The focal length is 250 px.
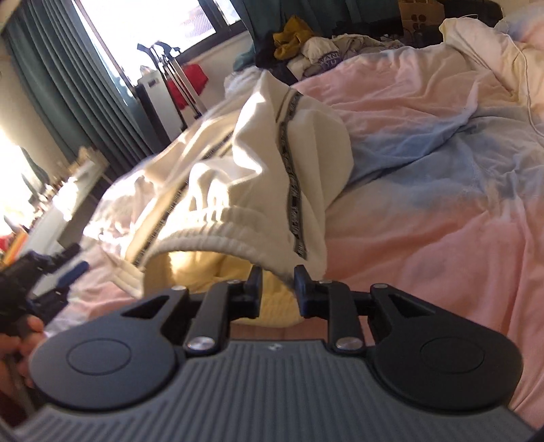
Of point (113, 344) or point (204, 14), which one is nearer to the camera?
point (113, 344)

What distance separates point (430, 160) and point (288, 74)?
923 mm

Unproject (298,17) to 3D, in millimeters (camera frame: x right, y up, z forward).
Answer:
(116, 1065, 1083)

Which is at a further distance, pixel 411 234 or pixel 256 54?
pixel 256 54

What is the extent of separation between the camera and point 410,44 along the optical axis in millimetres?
1049

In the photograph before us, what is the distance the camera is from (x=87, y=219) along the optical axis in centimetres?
164.3

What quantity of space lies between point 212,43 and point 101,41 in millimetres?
891

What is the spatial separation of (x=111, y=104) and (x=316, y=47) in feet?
4.63

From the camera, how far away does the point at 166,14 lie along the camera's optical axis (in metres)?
1.23

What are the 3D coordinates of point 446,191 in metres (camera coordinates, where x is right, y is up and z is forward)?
(0.196, 0.023, 0.244)

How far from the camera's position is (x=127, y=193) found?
0.60 m

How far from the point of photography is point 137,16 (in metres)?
1.19

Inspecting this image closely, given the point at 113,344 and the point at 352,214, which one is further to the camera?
the point at 352,214

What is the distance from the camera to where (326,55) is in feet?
3.06

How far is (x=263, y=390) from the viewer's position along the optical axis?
0.04 metres

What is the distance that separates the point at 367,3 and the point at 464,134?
58.08 inches

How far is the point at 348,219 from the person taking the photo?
0.28m
